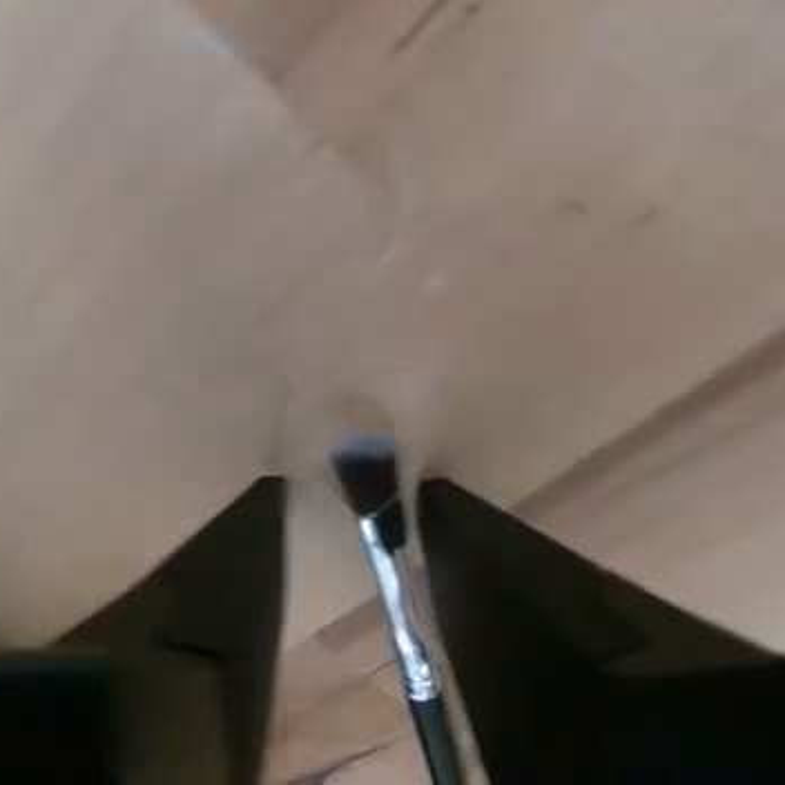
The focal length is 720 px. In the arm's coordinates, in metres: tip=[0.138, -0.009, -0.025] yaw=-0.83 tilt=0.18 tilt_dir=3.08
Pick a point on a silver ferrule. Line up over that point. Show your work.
Silver ferrule: pixel (382, 567)
Spot straight below the gripper: (360, 515)
Gap right in the picture ≈ 0.003 m
Gap up in the picture ≈ -0.007 m
Picture right, in the arm's axes = (cos(yaw), sin(yaw)) = (cos(-0.83), sin(-0.83)) = (0.675, -0.738)
Picture up, in the arm's axes = (-sin(yaw), cos(yaw)) = (0.738, 0.675)
Move = gap right × picture right + gap up × picture up = 0.003 × (0.675, -0.738) + (-0.007) × (0.738, 0.675) = (-0.003, -0.007) m
Target = tip + move = (0.138, -0.009) + (-0.003, -0.007) = (0.135, -0.016) m
Length of the move = √((-0.003)² + (-0.007)²) = 0.008 m
Already lined up (within 0.02 m)? 0.008 < 0.02, so yes
